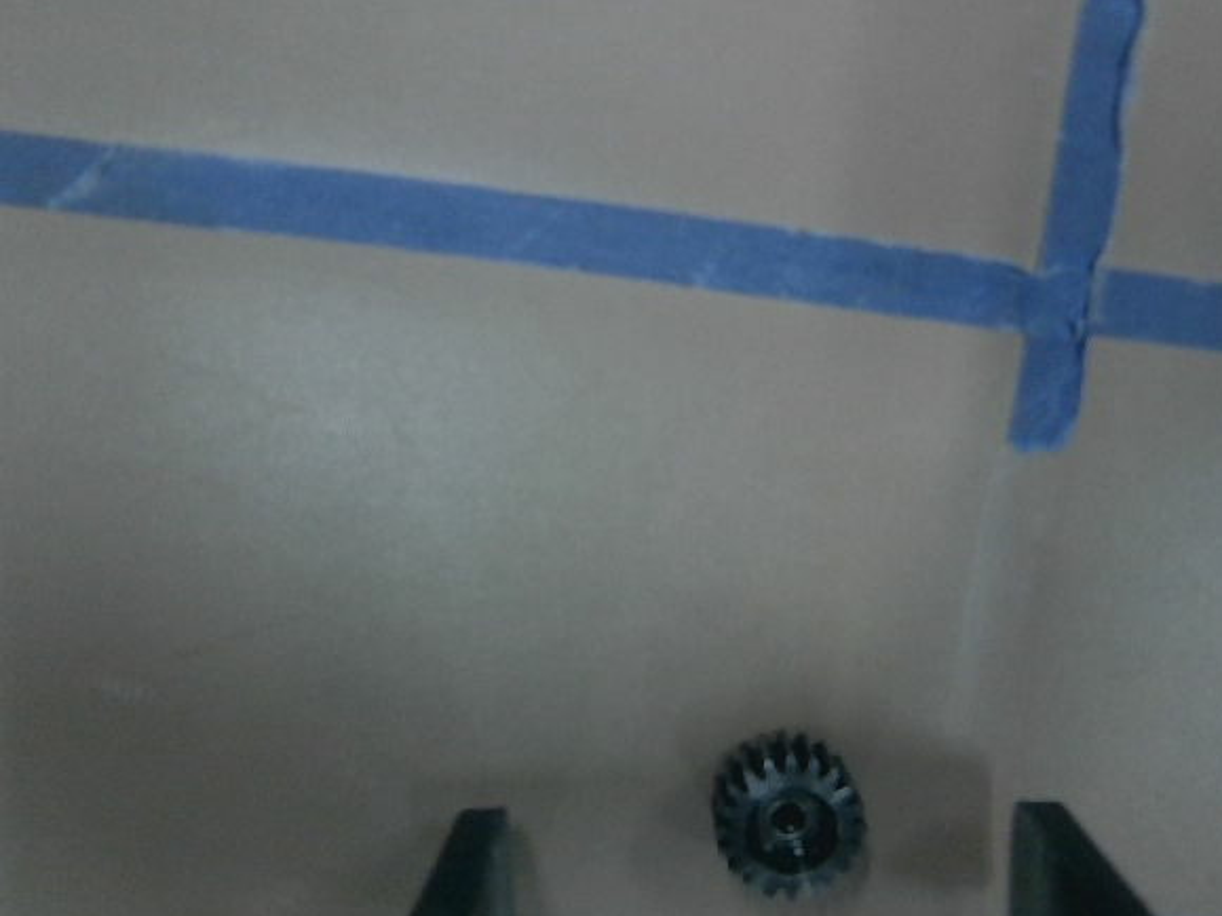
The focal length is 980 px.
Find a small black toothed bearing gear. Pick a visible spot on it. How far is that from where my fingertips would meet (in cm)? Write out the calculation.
Where the fingertips would meet: at (756, 840), depth ≈ 16.0 cm
Small black toothed bearing gear: at (790, 824), depth ≈ 14.4 cm
Forward = object depth − fingertip depth = 14.4 − 16.0 = -1.6 cm
Right of the fingertips ≈ 0.4 cm
Down from the fingertips ≈ -0.8 cm
Total distance = √(forward² + right² + down²) = √((-1.6)² + 0.4² + (-0.8)²) = 1.8 cm
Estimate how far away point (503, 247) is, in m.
0.14
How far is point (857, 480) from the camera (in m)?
0.14
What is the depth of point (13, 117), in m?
0.14
